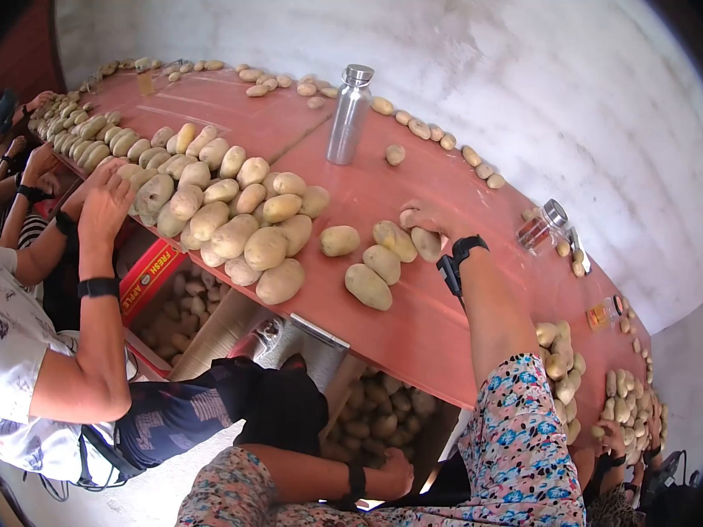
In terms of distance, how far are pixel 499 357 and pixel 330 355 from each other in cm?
60.8

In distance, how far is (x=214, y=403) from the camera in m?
0.32

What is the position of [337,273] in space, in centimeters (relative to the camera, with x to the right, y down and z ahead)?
(-2.5, 1.8, 48.4)

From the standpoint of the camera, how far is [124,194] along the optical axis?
0.28 metres

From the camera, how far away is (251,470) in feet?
0.72

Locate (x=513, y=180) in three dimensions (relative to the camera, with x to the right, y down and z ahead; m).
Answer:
(0.580, -0.303, 0.811)

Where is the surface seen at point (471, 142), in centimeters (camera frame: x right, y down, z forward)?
(41.4, -41.7, 79.8)

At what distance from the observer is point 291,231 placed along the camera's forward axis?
16.98 inches

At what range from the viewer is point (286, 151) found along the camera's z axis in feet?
2.05

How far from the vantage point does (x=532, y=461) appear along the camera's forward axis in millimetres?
141

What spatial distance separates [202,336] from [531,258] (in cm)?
87.4

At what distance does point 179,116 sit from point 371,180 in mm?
655

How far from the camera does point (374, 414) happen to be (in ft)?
2.05

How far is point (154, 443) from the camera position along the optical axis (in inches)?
11.34

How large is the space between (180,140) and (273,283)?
16.23 inches

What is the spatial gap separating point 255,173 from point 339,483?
50.8 centimetres

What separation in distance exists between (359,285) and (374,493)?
32.3cm

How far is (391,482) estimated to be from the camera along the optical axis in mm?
289
